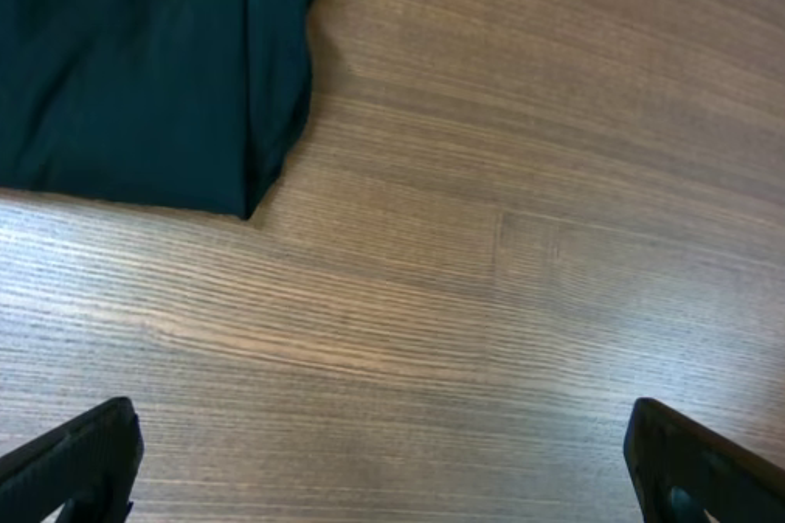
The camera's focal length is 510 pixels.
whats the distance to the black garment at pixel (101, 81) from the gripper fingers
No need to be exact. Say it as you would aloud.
One hundred seventy-eight millimetres.

